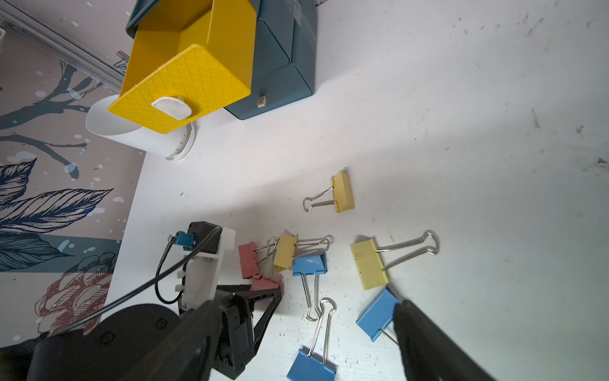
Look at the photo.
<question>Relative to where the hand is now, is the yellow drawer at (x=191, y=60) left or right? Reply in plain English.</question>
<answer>The yellow drawer at (x=191, y=60) is positioned to the gripper's left.</answer>
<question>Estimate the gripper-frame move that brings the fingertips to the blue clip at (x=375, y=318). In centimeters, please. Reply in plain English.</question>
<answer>Using the gripper's own axes, the move from the fingertips to the blue clip at (x=375, y=318) is 7.7 cm right, 13.9 cm down and 9.1 cm forward.</answer>
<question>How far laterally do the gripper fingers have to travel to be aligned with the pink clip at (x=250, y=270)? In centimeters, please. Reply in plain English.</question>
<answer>For the fingers to line up with the pink clip at (x=250, y=270), the hand should shift 8.9 cm left.</answer>
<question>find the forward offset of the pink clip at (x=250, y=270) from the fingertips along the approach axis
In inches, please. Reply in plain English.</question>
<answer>Projected onto the approach axis, the distance from the fingertips to the pink clip at (x=250, y=270) comes to 7.3 in.</answer>
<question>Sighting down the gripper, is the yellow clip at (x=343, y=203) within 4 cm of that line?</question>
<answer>No</answer>
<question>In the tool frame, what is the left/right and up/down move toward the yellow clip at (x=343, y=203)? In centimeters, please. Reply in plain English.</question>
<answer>To line the gripper up with the yellow clip at (x=343, y=203) in its own frame, it should move 5.1 cm right and 6.1 cm down.</answer>
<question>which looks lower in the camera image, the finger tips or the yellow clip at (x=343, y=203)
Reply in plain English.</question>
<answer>In the camera image, the finger tips appear lower than the yellow clip at (x=343, y=203).</answer>
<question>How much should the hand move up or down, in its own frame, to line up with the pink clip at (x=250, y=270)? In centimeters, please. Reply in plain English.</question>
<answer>For the arm to point straight at the pink clip at (x=250, y=270), its up/down shift in the tool frame is 17.1 cm down.</answer>
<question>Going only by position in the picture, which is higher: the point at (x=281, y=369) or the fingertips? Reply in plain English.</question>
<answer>In the picture, the fingertips appear higher than the point at (x=281, y=369).</answer>
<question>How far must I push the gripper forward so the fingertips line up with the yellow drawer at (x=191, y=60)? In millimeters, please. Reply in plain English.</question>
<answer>To be level with the yellow drawer at (x=191, y=60), the gripper must still advance 167 mm.</answer>
